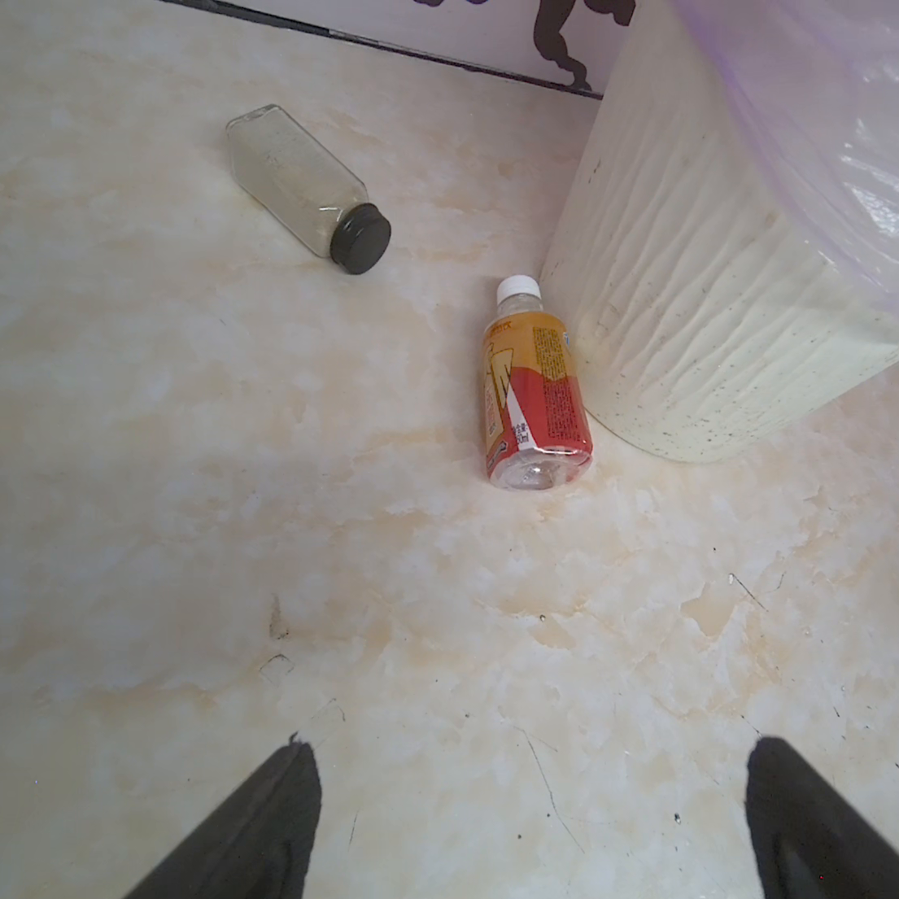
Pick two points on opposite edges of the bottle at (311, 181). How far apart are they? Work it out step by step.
Actual size ≈ 5.2 cm
Endpoints: (278, 219), (334, 157)
Size in the image = √((334 - 278)² + (219 - 157)²) = 84 px
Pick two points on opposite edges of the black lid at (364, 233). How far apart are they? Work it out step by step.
Actual size ≈ 4.0 cm
Endpoints: (338, 265), (381, 214)
Size in the image = √((381 - 338)² + (265 - 214)²) = 67 px
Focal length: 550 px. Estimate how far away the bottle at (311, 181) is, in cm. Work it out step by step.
Depth = focal length × actual size / size in the image = 550 × 5.2 / 84 = 34.0 cm
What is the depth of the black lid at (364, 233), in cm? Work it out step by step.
Depth = focal length × actual size / size in the image = 550 × 4.0 / 67 = 32.8 cm
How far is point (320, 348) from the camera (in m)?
0.338
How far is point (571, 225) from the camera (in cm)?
35.0
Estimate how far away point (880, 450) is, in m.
0.468
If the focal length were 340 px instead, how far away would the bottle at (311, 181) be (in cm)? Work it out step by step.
Depth = focal length × actual size / size in the image = 340 × 5.2 / 84 = 21.0 cm
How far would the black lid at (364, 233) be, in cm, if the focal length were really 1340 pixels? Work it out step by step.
Depth = focal length × actual size / size in the image = 1340 × 4.0 / 67 = 80.0 cm
